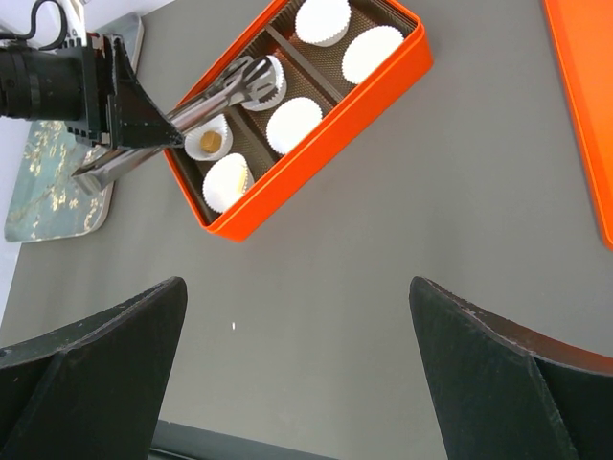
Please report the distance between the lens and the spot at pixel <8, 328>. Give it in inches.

26.7 inches.

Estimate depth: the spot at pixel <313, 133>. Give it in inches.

15.5 inches.

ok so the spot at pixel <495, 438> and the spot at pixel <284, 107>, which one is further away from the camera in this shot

The spot at pixel <284, 107>.

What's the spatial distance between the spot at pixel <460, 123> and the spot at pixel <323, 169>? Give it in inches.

6.1 inches.

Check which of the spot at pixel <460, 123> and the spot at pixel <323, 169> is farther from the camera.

The spot at pixel <323, 169>.

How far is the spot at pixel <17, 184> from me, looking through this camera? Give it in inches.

31.0 inches.

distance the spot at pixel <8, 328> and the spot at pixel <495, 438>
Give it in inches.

33.3 inches.

